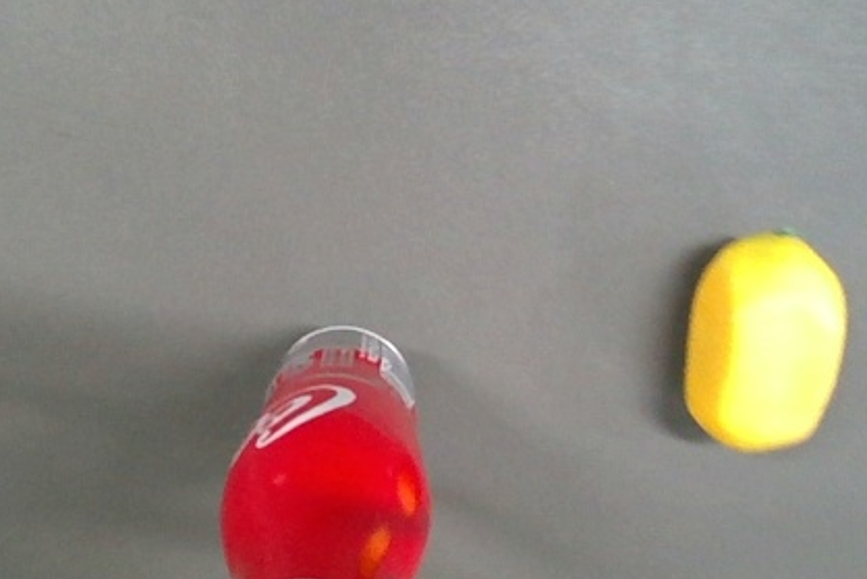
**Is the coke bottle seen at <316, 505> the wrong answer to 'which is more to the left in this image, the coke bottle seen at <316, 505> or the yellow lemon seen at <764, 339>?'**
no

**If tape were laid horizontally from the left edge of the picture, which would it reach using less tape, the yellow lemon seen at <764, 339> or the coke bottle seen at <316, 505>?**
the coke bottle

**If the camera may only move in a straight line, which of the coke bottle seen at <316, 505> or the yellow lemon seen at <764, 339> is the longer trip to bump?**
the yellow lemon

